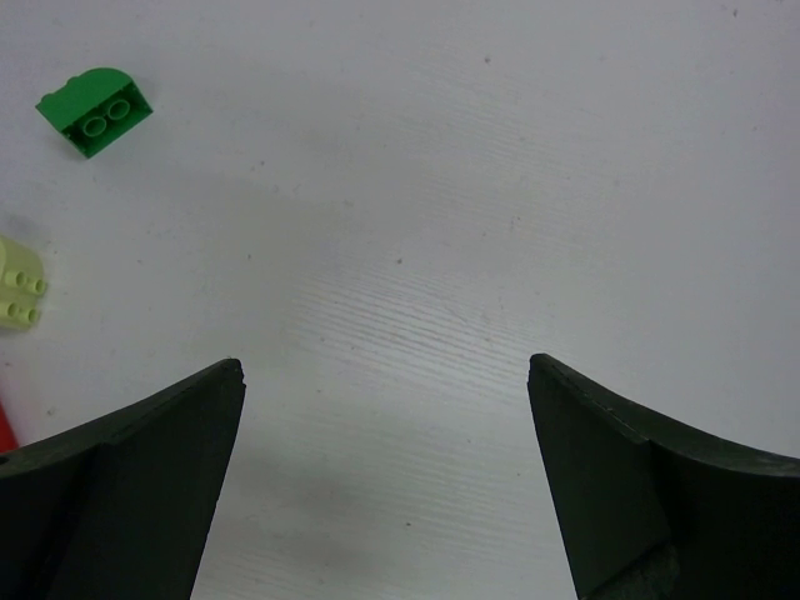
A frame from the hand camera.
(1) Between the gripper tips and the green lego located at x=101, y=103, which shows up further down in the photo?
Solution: the gripper tips
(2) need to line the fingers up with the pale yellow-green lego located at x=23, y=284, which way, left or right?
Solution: left
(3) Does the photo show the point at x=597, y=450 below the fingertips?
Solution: yes
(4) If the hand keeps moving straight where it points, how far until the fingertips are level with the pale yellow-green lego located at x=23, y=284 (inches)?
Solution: roughly 3.4 in
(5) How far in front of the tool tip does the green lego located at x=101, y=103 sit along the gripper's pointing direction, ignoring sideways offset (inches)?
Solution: roughly 6.7 in
